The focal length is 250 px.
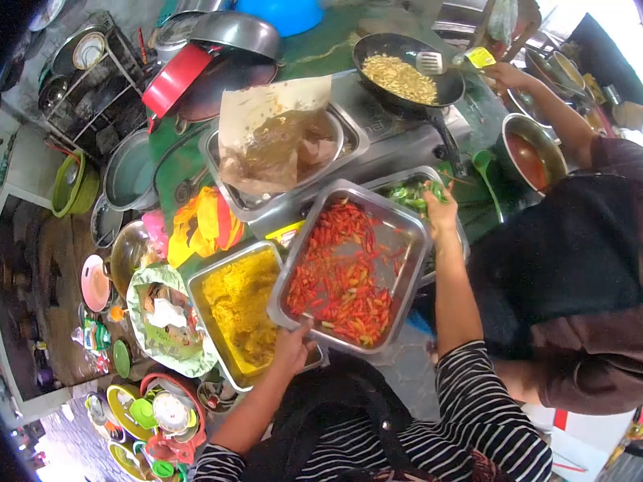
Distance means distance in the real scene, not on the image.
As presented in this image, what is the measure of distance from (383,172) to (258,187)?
33.6 centimetres

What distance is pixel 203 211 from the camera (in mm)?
540

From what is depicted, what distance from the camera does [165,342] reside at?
2.340ft

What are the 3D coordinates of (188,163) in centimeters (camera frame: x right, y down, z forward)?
(-40.0, -22.9, 64.0)

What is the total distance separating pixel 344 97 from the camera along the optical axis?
620 mm

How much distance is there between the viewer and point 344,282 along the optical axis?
0.52 meters

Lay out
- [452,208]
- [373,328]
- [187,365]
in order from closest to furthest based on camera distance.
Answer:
[452,208] → [373,328] → [187,365]

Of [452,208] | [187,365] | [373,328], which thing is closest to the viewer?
[452,208]

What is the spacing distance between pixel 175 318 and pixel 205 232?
37.2 centimetres

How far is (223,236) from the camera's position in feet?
1.96

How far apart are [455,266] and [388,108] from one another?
0.47 m

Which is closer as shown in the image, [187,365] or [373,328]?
[373,328]

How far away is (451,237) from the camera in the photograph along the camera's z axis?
0.39 metres

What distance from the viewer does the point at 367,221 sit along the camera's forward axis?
0.56 meters

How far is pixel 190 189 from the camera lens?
0.64m

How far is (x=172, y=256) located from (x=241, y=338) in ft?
1.00

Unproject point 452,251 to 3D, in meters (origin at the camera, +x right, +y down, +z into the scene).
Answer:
(0.224, 0.018, 0.384)

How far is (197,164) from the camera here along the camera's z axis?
63.8 cm

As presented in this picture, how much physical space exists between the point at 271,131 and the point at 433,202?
385mm

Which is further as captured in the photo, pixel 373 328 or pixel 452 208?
pixel 373 328

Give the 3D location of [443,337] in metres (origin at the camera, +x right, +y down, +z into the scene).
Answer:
(0.205, 0.165, 0.361)

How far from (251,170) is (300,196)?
13.4 centimetres
